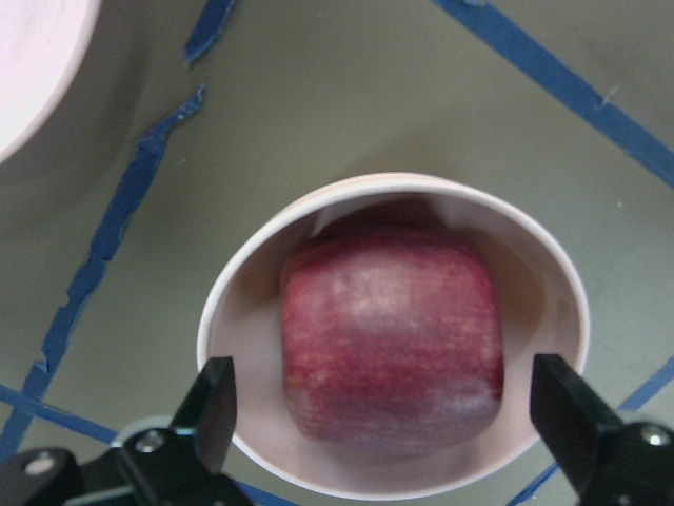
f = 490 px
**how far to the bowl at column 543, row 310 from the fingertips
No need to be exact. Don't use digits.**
Fifty-six millimetres

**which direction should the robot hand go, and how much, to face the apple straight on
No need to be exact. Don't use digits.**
Right two millimetres / up twenty-four millimetres

